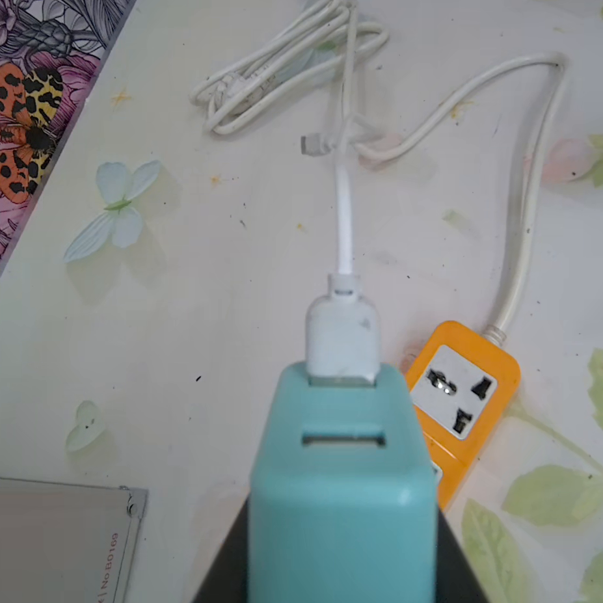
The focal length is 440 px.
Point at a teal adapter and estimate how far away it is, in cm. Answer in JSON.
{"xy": [344, 488], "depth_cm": 6.1}
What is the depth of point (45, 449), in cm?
32.9
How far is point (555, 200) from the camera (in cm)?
28.8
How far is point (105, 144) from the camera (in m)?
0.469
